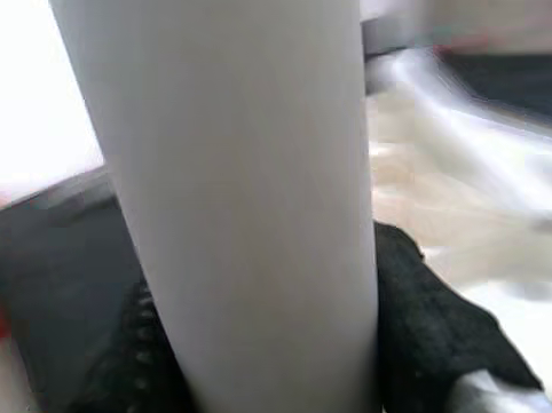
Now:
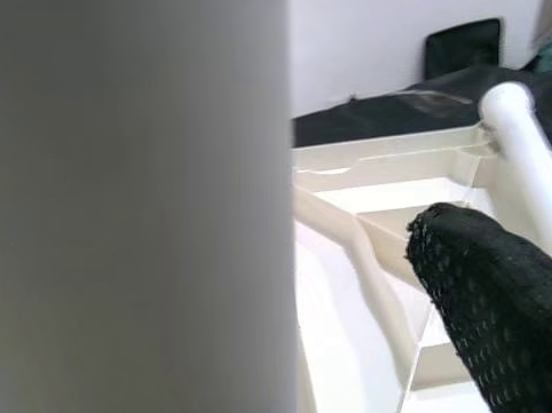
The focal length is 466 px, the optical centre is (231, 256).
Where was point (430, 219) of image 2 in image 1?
on the gripper
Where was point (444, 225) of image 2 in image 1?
on the gripper
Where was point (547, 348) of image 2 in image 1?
on the gripper
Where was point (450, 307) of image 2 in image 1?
on the gripper
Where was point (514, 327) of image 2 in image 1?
on the gripper
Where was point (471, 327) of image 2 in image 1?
on the gripper
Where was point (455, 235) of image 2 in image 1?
on the gripper
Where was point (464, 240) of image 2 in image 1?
on the gripper
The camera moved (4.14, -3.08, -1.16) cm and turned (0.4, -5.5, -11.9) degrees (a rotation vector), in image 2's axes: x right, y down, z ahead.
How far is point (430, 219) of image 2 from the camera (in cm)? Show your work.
Match in image 1: it moves with the camera, so can't triangulate
Estimated depth ≈ 9.4 cm
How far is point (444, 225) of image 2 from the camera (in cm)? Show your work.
Match in image 1: it moves with the camera, so can't triangulate
Estimated depth ≈ 8.8 cm
